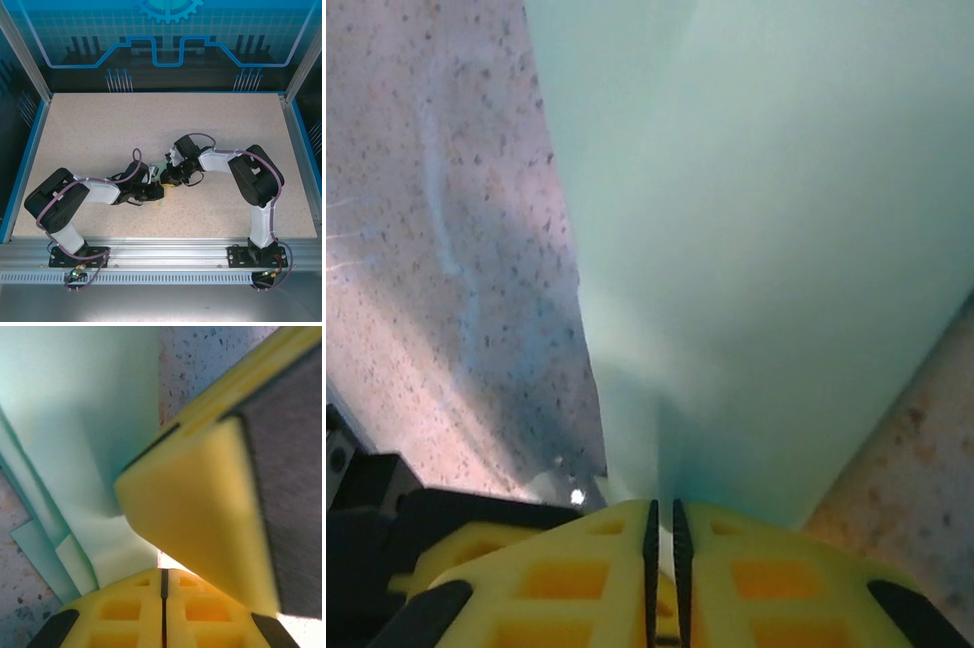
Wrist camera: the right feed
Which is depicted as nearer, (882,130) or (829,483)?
(882,130)

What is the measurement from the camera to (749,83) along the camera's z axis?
63 mm

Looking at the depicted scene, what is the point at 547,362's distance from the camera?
0.13 metres

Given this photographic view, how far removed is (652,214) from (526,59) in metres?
0.04

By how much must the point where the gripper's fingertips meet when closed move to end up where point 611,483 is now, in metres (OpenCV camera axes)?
(-0.011, -0.002, 0.020)

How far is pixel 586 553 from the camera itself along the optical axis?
0.229 ft

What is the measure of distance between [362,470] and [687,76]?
12.8 centimetres

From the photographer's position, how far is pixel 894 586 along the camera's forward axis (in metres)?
0.06

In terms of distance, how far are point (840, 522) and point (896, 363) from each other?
3.0 centimetres

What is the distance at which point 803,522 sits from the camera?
3.21 inches

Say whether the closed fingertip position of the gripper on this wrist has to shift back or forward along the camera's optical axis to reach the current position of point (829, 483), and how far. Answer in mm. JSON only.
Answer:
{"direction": "back", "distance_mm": 17}

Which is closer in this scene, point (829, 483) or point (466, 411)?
point (829, 483)

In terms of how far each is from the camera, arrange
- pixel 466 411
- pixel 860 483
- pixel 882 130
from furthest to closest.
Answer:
pixel 466 411
pixel 860 483
pixel 882 130

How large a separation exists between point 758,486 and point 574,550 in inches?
1.20

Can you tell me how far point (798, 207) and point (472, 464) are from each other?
183 mm

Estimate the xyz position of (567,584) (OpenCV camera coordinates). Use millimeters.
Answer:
(-11, 35, 70)

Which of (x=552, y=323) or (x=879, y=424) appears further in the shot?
(x=552, y=323)

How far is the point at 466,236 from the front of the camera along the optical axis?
141 mm

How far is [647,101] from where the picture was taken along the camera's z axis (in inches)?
3.01

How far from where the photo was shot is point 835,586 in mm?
61

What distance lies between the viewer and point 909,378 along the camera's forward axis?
0.205 feet

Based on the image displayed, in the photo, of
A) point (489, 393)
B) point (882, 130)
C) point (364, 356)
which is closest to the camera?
point (882, 130)

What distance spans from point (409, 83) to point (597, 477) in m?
0.11

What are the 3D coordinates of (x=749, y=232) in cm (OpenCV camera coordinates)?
(1.3, -1.2, 6.9)

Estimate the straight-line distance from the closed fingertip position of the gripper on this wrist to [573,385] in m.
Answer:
0.04

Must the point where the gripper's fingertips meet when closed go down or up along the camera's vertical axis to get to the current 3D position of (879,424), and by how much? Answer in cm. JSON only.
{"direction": "up", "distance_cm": 2.2}

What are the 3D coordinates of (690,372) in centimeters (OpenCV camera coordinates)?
(0.7, 0.8, 8.5)
